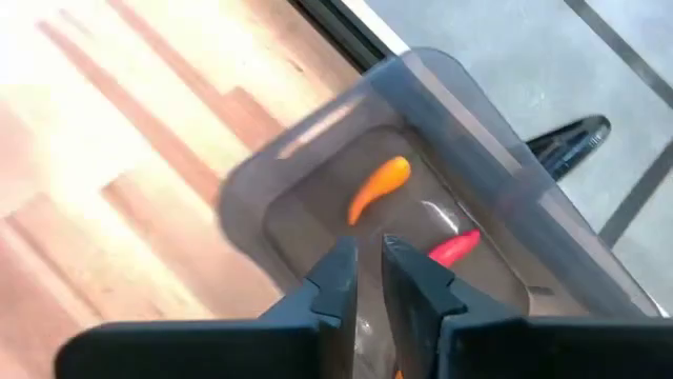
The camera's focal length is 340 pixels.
**Question:** Left/right offset of the small orange pepper at (391, 175) with respect to the end effector, in centimetres?
**Answer:** Right: 2.1 cm

**Question:** Does the TCP fall short of the small orange pepper at (391, 175) after 22 cm along its heading? Write 1 for yes and 0 for no.
**Answer:** 0

